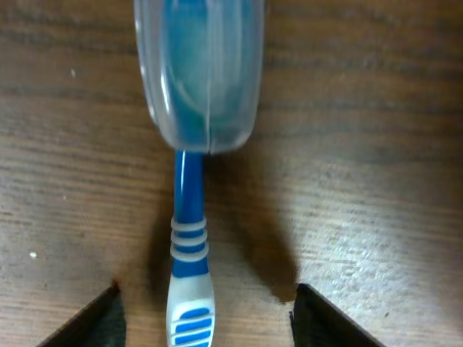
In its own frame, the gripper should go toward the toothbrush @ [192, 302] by 0.4 cm to the left and 0.9 cm up.
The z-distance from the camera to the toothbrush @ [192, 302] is 8.4 cm.
